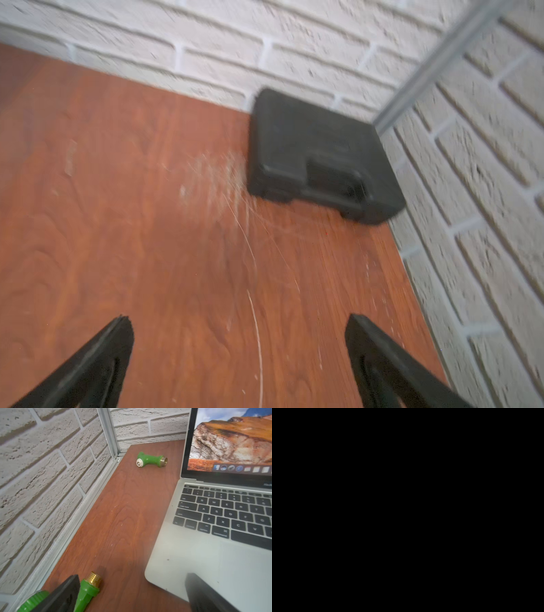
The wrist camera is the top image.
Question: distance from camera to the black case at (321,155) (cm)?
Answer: 35.5 centimeters

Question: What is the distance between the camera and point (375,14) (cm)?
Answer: 35.7 centimeters

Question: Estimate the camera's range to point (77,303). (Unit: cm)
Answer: 19.5 centimeters

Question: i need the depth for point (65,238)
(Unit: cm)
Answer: 21.5 centimeters

